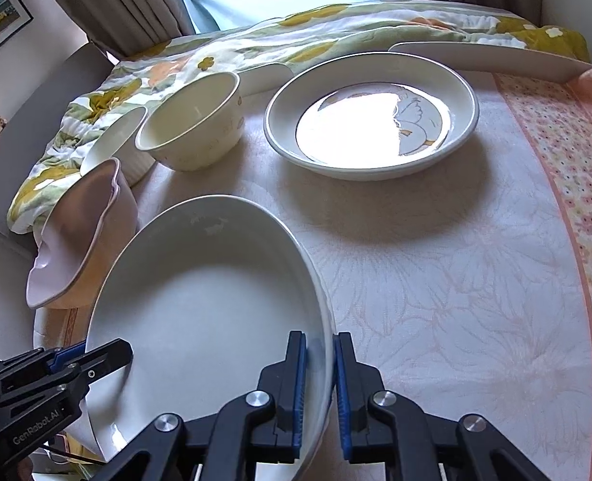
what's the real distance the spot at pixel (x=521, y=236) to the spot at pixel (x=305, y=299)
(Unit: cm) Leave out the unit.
15.2
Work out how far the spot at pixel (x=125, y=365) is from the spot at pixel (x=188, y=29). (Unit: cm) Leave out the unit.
167.4
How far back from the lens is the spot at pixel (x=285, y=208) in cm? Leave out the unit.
23.0
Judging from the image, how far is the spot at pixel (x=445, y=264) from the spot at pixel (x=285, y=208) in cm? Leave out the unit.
12.5
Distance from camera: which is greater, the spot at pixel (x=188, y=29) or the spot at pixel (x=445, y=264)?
spot at pixel (x=188, y=29)
